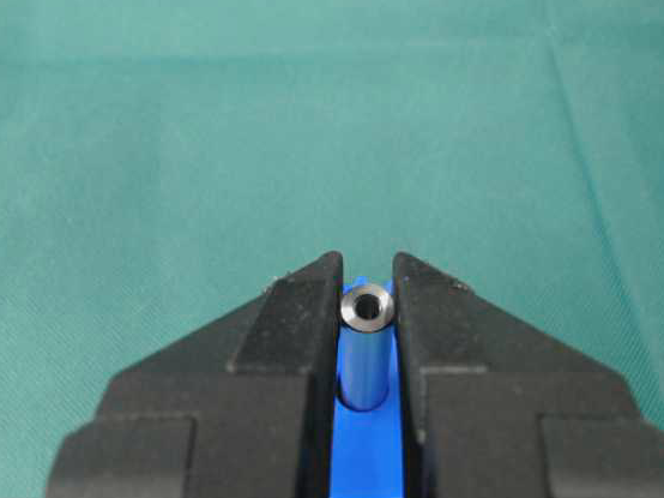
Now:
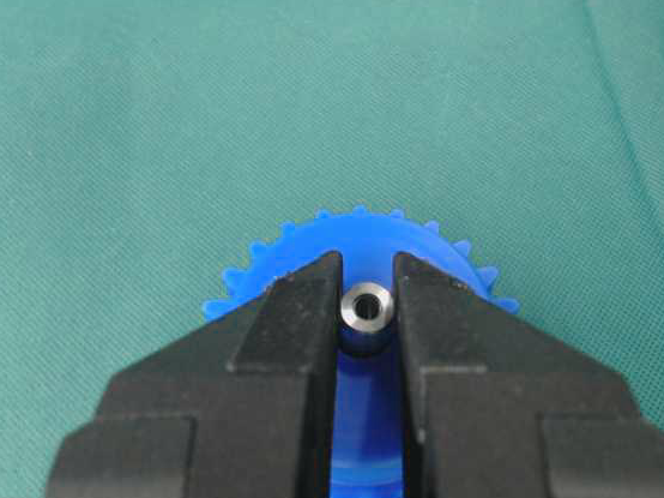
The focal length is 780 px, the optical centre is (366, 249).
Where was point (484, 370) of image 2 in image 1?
on the gripper
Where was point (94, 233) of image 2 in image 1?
[125, 292]
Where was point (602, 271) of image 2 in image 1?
[574, 333]
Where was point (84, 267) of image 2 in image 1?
[116, 322]
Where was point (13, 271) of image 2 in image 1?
[54, 325]
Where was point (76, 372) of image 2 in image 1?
hidden
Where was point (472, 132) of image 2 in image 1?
[462, 207]
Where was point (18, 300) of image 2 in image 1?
[58, 351]
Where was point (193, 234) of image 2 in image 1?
[213, 294]
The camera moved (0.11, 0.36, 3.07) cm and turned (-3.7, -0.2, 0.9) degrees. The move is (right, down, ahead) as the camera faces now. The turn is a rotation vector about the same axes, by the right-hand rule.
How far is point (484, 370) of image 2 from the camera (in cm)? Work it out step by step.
Match in image 1: it moves with the camera, so can't triangulate
Depth ≈ 9.7 cm
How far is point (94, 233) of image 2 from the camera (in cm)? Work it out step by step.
Match in image 1: (125, 292)
Lens distortion: small
Without the rotation = (125, 292) rotated by (3.7, 0.2, -0.9) degrees = (129, 245)
Parallax in x = 129 - 94 = 35 px
Pixels from centre = 129 - 366 = -237 px
Depth = (focal length × move right - pixels from centre × move ahead) / parallax = (780 × 0.11 - (-237) × 3.07) / 35 = (85.8 - (-727.59)) / 35 = 813.39 / 35 = 23.2 cm
